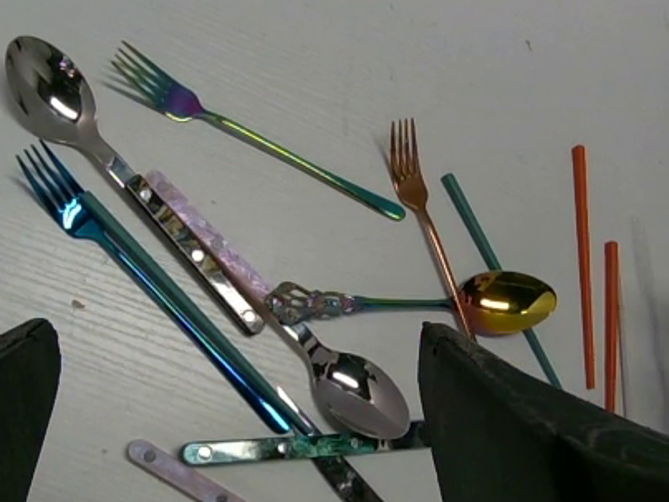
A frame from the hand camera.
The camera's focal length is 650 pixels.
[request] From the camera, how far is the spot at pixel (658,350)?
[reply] 52 cm
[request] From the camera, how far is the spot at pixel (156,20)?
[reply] 40 cm
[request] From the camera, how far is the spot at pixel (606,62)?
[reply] 58 cm
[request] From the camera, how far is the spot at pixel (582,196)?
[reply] 52 cm
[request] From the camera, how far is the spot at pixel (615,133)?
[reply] 56 cm
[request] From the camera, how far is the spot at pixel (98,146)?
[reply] 36 cm
